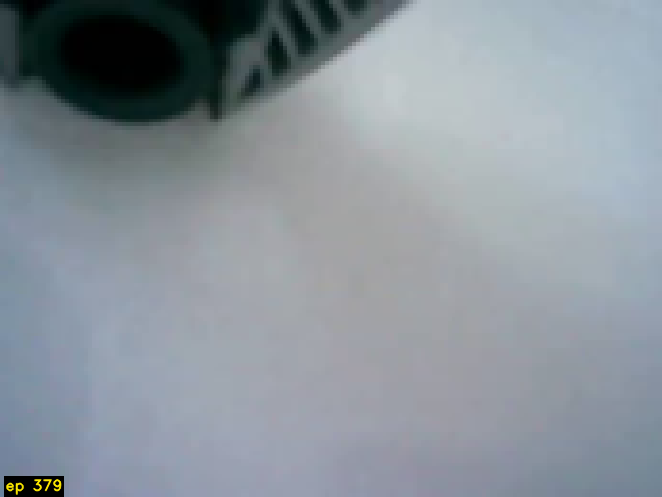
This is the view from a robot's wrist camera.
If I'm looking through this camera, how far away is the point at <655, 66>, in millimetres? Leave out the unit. 98
